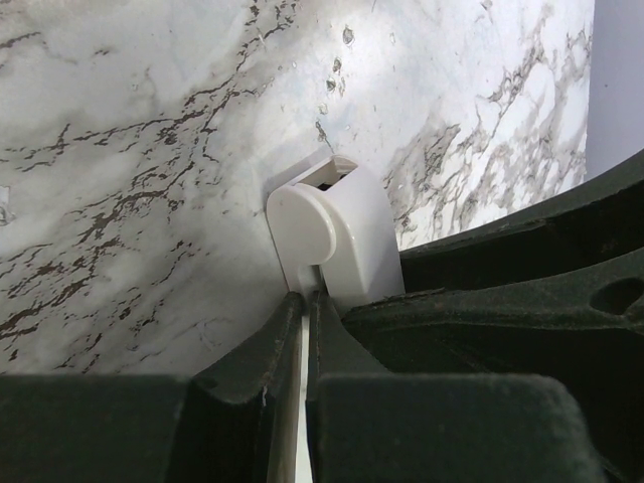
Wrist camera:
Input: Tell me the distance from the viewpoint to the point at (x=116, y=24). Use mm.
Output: Depth: 95 mm.
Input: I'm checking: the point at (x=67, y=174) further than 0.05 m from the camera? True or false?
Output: true
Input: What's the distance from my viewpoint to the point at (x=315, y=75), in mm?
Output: 144 mm or so.
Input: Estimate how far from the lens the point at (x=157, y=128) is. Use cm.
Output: Depth: 10.6 cm.
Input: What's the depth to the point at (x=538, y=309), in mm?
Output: The depth is 89 mm.
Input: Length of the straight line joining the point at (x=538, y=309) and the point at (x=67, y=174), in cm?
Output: approx 10.3 cm
